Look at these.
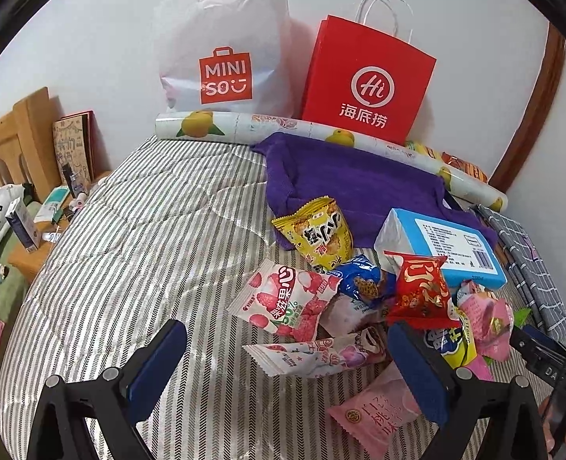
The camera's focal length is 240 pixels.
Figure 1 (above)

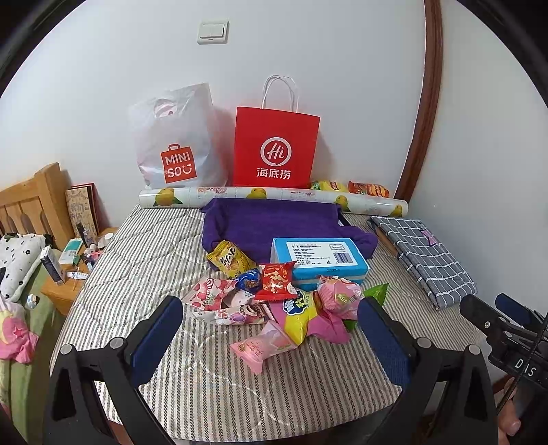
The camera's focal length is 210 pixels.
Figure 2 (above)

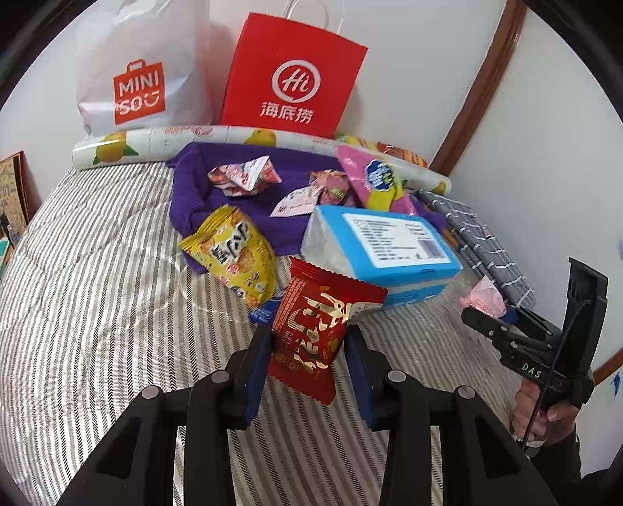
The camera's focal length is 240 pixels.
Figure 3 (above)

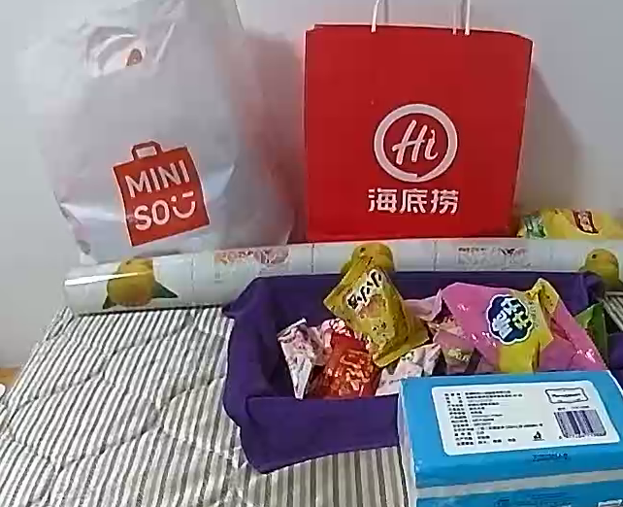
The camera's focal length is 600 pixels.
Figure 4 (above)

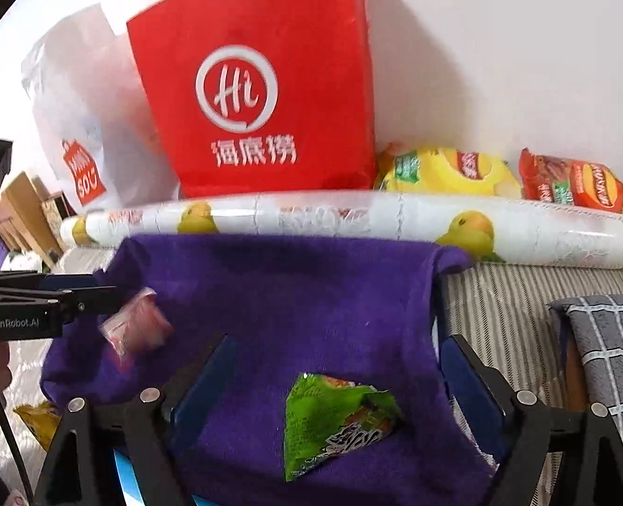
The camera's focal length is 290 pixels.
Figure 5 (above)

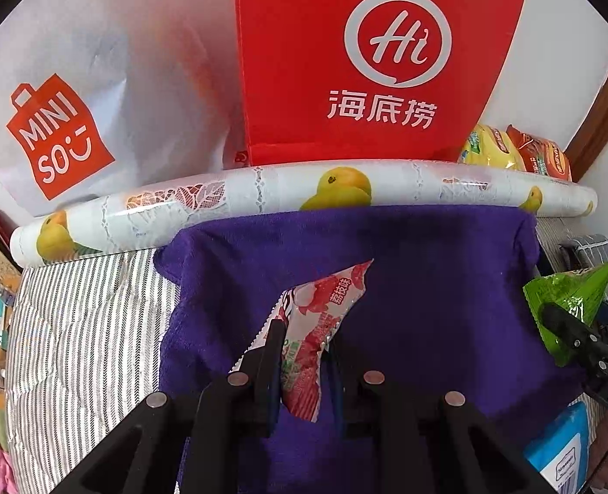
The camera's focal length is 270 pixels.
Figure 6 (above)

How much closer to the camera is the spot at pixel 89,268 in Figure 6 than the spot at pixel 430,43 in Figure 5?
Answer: 45 millimetres
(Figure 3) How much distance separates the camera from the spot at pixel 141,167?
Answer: 279 millimetres
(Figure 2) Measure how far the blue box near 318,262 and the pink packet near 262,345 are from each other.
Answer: 157 millimetres
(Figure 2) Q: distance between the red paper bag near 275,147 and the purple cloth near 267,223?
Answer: 209 millimetres
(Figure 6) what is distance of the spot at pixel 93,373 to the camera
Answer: 141 millimetres
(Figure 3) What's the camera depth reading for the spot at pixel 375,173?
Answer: 247 millimetres
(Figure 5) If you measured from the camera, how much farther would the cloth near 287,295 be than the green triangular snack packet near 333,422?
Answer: 125 millimetres
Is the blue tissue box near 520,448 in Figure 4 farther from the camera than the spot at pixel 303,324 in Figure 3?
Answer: Yes
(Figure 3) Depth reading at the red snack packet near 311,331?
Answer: 113 millimetres
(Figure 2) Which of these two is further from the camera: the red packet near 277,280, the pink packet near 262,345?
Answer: The red packet
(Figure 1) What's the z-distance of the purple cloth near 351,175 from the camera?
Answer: 388 millimetres
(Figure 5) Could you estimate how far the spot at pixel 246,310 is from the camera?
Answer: 236 millimetres
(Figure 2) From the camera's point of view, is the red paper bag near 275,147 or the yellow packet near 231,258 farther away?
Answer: The red paper bag
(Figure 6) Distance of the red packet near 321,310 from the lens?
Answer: 103 millimetres
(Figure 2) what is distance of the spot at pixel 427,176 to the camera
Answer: 639 millimetres
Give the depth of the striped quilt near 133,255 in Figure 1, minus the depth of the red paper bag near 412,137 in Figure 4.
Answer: -399 millimetres
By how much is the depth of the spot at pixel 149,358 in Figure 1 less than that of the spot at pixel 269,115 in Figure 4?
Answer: 631 millimetres
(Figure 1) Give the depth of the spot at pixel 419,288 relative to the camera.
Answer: 144 millimetres
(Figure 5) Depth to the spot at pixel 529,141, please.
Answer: 274 millimetres
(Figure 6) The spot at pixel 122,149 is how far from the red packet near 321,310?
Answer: 172 millimetres
